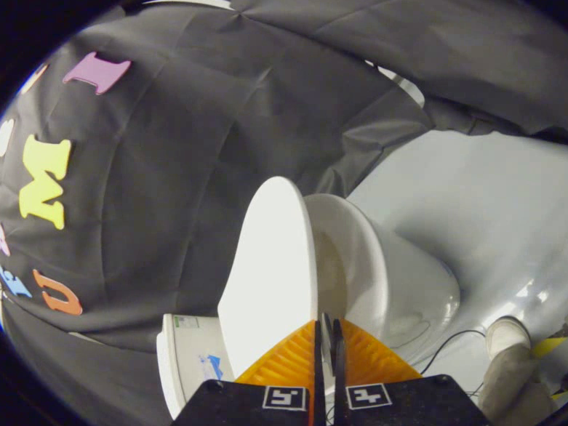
please estimate depth for the spot at (241, 150)
Answer in mm.
Around 851 mm.
What is the distance between the camera and the spot at (430, 209) in mm?
Around 623 mm.
Is the camera more than 380 mm away from the spot at (470, 163)? True or false?
True.
What's the depth of the spot at (476, 368) in this frame in mm?
Around 312 mm.
